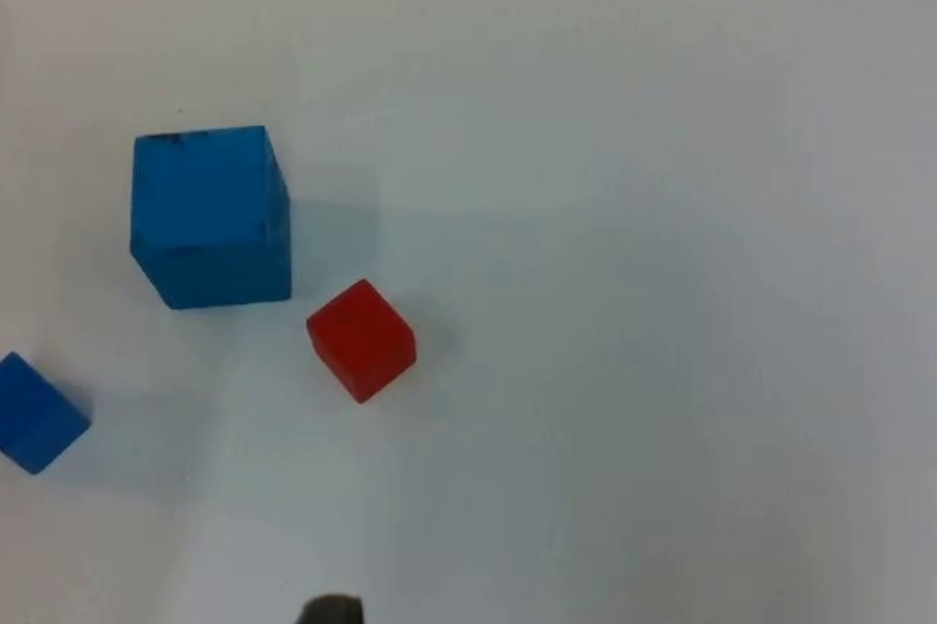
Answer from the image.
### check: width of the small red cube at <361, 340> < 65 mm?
yes

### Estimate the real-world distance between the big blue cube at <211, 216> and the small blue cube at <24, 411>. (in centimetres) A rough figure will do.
approximately 10 cm

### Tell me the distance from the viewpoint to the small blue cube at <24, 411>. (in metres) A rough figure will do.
approximately 0.36 m

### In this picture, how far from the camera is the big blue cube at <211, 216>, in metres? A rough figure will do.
approximately 0.36 m

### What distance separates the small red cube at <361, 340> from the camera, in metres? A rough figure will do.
approximately 0.36 m

